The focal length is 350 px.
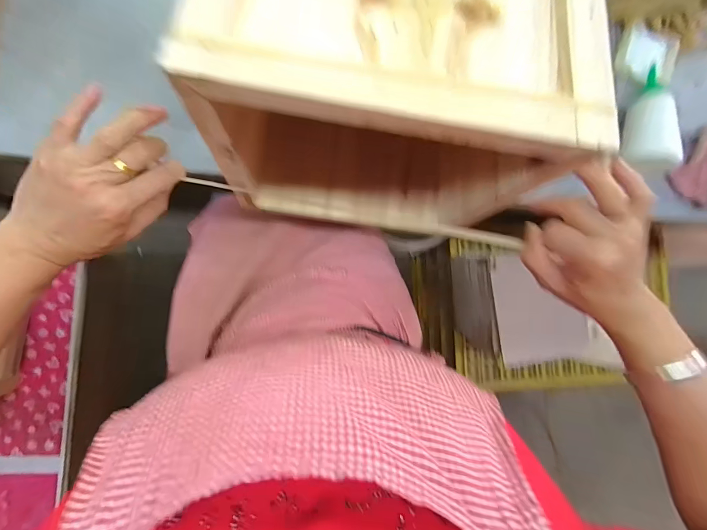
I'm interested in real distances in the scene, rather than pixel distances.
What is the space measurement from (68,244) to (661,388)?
1.694ft

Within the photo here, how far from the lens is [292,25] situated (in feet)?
0.67

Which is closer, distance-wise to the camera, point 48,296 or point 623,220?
point 623,220

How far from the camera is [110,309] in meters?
0.94

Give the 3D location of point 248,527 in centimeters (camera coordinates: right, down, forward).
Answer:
(-4.9, 12.2, 16.3)

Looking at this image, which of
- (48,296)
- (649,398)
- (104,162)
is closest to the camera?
(104,162)

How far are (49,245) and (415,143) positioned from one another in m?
0.39

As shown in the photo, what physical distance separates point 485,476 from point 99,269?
3.334 feet

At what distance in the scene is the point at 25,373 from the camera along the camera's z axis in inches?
23.97

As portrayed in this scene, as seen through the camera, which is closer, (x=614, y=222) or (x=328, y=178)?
(x=614, y=222)

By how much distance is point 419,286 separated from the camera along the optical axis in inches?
44.16

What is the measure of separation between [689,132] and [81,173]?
2.429 feet

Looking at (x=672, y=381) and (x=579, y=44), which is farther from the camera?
(x=672, y=381)

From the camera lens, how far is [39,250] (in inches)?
10.55

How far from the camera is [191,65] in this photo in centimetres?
18.1

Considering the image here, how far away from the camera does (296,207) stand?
421mm

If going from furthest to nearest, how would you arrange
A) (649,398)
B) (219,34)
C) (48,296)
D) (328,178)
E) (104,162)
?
(48,296)
(328,178)
(649,398)
(104,162)
(219,34)

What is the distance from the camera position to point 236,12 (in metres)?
0.19

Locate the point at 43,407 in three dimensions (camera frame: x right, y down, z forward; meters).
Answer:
(-0.553, 0.254, 0.612)

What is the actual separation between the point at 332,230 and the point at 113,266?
0.73 m

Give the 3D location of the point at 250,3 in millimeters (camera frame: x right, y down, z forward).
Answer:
(-58, -148, 196)

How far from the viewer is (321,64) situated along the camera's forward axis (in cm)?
20.5

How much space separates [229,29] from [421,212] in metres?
0.30
